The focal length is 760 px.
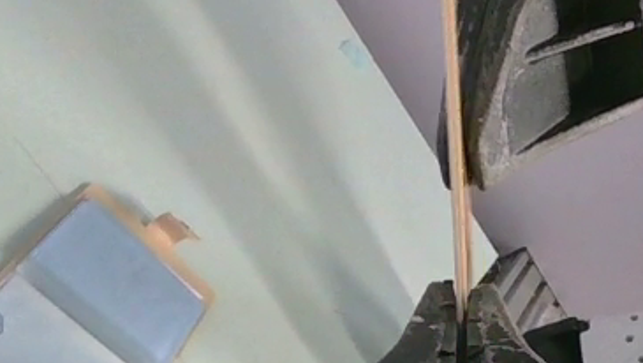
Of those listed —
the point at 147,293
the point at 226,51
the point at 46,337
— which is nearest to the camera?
the point at 46,337

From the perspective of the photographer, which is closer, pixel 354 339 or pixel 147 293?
pixel 147 293

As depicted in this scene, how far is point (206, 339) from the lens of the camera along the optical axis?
1.640 ft

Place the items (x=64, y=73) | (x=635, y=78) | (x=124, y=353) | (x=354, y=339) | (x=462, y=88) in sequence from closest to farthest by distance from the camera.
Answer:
(x=462, y=88) → (x=635, y=78) → (x=124, y=353) → (x=64, y=73) → (x=354, y=339)

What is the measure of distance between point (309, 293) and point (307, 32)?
0.944 ft

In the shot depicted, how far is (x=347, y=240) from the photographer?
2.133ft

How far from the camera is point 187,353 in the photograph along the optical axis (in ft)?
1.59

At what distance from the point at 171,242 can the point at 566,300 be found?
542 mm

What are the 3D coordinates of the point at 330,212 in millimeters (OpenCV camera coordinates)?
(10, 26, 649)

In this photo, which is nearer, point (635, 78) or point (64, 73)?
point (635, 78)

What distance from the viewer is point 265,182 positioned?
0.61 m

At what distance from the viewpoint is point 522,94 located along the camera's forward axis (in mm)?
178

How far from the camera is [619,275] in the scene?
833 millimetres

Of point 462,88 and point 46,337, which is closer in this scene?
point 462,88

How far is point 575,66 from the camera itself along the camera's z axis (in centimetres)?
20.1

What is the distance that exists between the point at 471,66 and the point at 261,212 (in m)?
0.43

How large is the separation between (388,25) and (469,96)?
71.2 centimetres

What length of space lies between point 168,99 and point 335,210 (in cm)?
16.6

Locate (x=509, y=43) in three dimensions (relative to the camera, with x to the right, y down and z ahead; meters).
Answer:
(0.043, -0.032, 0.171)

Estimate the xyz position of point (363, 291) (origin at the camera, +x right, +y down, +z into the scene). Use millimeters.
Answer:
(37, 91, 633)

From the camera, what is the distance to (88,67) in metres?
0.54

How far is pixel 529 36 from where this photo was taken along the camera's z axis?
0.18 m

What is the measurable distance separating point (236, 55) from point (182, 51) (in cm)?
6.1
